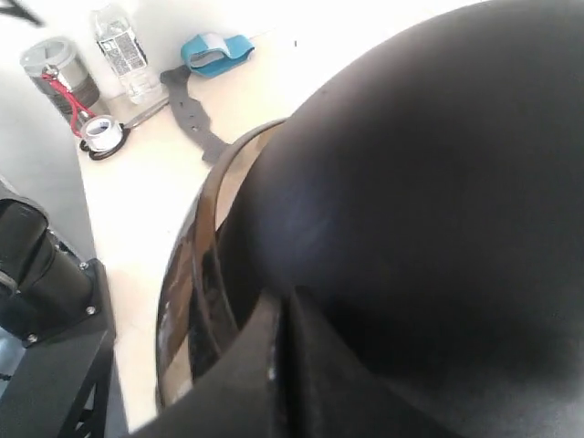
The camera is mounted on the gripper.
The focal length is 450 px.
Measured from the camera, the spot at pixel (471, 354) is 96 mm away.
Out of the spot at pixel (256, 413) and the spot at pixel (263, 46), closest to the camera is the spot at pixel (256, 413).
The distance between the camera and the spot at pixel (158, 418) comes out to 62 mm.
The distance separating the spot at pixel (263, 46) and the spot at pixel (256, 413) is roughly 872 mm.
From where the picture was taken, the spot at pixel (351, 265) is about 112 mm away.
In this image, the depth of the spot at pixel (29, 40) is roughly 683 mm.
